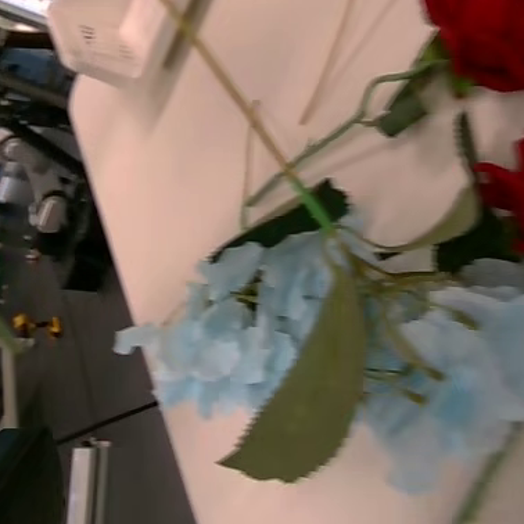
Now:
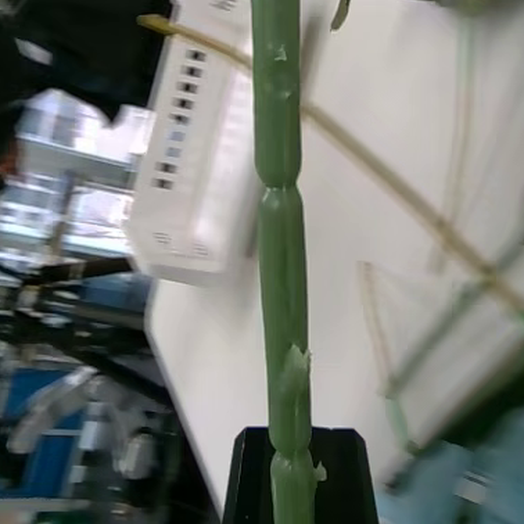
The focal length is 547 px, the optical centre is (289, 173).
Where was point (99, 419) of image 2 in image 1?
[13, 176]
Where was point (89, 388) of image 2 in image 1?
[5, 148]
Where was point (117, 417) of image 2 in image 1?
[31, 178]
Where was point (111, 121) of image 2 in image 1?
out of view
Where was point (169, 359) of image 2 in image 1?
[85, 141]
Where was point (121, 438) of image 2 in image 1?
[35, 196]
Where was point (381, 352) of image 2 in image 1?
[251, 173]
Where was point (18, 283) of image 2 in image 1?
out of view
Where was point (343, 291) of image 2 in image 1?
[234, 119]
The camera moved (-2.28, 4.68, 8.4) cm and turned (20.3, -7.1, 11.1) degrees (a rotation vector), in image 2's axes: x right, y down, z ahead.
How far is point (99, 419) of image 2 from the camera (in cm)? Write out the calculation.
Match in image 1: (13, 176)
Lens distortion: small
With the camera's turn undone = (13, 176) rotated by (-20.3, 7.1, -11.1) degrees = (100, 422)
Parallax in y = 422 - 419 = 3 px, too small to triangulate
Depth by eye: about 393.1 cm
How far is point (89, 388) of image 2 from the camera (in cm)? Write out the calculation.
Match in image 1: (5, 148)
Lens distortion: small
With the camera's turn undone = (5, 148) rotated by (-20.3, 7.1, -11.1) degrees = (91, 393)
Parallax in y = 393 - 388 = 5 px, too small to triangulate
Depth by eye: about 232.1 cm
